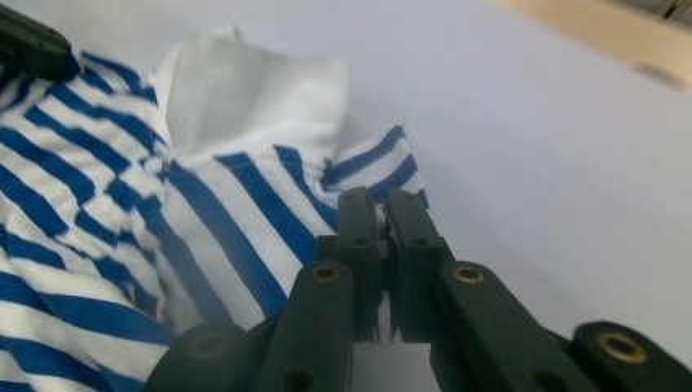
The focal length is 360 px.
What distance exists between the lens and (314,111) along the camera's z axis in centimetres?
16.4

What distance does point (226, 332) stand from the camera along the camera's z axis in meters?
0.06

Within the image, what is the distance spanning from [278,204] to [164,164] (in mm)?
71

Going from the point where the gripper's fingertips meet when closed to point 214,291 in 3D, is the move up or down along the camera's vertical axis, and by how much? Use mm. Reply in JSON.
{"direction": "down", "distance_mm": 25}

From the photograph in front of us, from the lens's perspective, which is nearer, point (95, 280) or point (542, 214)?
point (95, 280)

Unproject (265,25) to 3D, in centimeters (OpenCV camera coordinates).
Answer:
(-5.5, -11.7, 24.3)

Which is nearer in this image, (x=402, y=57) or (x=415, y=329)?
(x=415, y=329)

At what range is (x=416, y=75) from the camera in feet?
0.69

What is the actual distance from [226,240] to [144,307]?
1.45 inches

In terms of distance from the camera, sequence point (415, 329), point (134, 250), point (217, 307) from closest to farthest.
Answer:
point (415, 329)
point (217, 307)
point (134, 250)

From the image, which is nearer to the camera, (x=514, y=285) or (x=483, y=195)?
(x=514, y=285)

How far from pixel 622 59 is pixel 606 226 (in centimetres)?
16.8

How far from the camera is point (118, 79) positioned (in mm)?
213

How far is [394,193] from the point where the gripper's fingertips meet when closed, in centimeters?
1.2

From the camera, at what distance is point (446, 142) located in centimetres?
18.0

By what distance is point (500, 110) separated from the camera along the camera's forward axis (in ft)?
0.63

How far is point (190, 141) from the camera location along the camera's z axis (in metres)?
0.16

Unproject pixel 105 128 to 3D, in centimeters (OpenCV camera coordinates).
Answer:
(-12.8, -3.6, 18.7)

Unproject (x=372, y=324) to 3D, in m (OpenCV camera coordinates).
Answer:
(0.006, 0.028, 0.078)

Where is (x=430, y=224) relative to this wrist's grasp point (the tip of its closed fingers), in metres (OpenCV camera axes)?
(0.011, 0.000, -0.027)

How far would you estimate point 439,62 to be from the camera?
0.22m

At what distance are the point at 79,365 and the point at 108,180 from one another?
8.6 cm

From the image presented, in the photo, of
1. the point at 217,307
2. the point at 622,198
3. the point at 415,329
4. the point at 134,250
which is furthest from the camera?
the point at 622,198

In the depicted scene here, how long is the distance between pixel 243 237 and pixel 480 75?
0.17 m

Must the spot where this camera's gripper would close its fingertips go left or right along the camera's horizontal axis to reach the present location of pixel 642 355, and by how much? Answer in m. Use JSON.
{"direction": "right", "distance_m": 0.035}

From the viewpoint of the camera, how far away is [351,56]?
0.724 ft

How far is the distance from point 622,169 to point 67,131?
28.3cm
